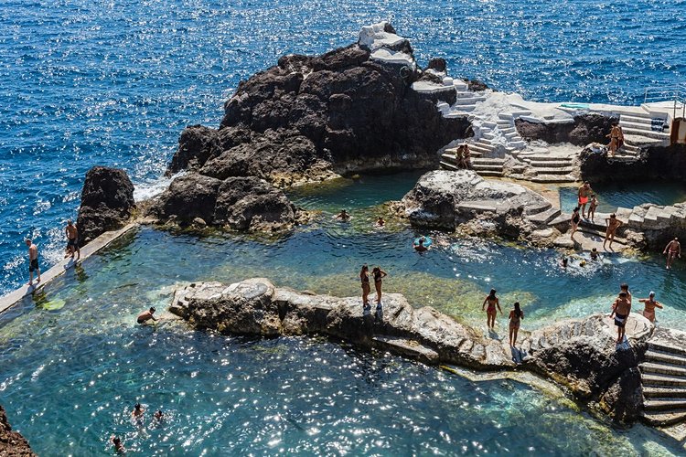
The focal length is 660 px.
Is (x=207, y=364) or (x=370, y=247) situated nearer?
(x=207, y=364)

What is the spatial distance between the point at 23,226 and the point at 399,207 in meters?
25.0

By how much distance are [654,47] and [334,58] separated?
138 feet

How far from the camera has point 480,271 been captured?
32438 millimetres

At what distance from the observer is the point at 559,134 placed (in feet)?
145

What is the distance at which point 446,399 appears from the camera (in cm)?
2439

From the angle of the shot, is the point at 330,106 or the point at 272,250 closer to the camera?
the point at 272,250

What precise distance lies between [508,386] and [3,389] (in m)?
19.5

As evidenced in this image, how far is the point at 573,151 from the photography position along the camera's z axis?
141 ft

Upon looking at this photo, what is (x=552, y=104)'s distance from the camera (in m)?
46.5

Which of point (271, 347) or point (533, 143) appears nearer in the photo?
point (271, 347)

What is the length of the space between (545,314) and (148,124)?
43.1 metres

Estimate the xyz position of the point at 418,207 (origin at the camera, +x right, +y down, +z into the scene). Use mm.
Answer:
(4331, -1181, 38062)

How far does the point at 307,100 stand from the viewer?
47.7m

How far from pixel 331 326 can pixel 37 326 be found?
1344 cm

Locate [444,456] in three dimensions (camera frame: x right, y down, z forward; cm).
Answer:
(335, 756, 2198)

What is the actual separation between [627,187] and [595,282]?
12151 mm

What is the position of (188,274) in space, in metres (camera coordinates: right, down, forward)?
(-7.81, 2.34, 33.59)

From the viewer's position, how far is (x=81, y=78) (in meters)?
72.4

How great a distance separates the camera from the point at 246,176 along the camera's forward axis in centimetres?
4150

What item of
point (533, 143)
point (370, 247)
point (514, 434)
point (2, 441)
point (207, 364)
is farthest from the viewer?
point (533, 143)

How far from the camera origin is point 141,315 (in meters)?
29.6

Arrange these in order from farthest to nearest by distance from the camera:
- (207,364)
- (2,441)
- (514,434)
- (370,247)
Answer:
(370,247) → (207,364) → (514,434) → (2,441)
